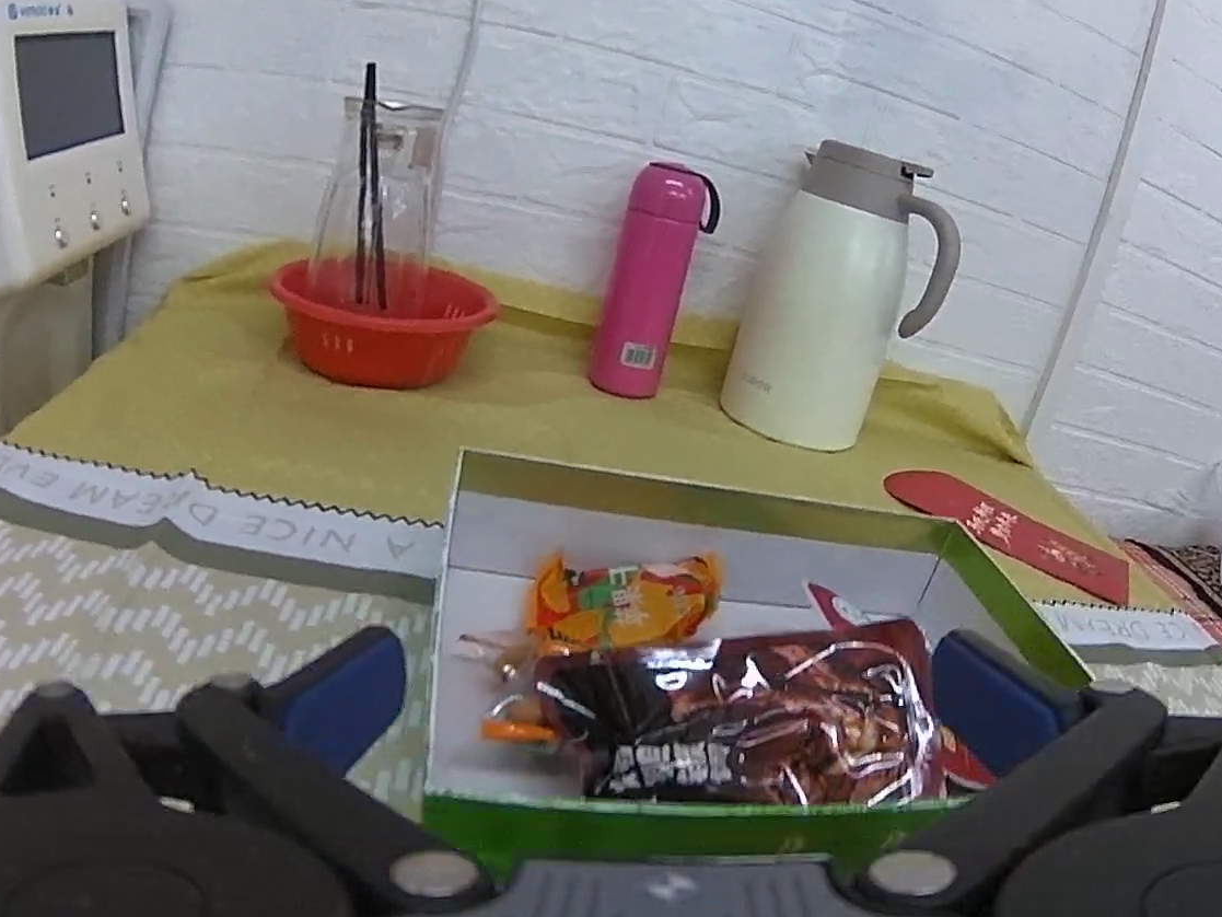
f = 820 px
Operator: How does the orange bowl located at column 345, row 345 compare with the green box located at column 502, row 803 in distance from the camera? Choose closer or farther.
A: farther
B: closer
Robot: A: farther
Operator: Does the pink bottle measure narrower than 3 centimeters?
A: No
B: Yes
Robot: A: No
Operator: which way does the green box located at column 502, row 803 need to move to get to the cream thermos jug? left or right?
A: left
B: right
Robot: B: right
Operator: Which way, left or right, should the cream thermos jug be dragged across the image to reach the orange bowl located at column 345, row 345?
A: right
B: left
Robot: B: left
